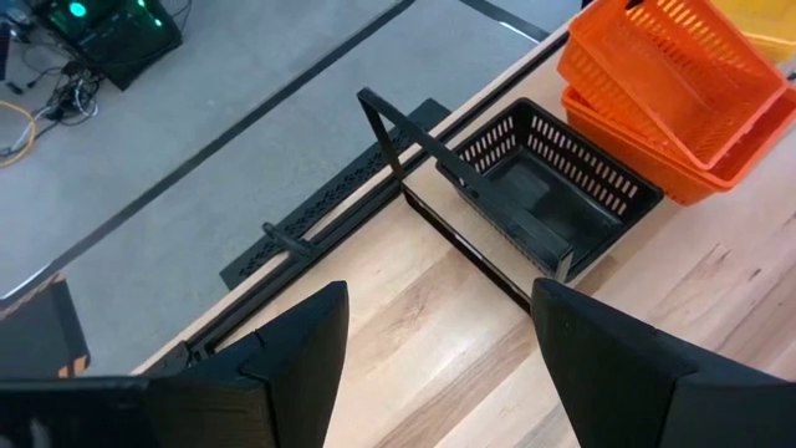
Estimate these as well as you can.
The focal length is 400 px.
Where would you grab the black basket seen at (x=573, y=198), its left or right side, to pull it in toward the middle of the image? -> Left
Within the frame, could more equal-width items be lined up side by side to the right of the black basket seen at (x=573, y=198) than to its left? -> No
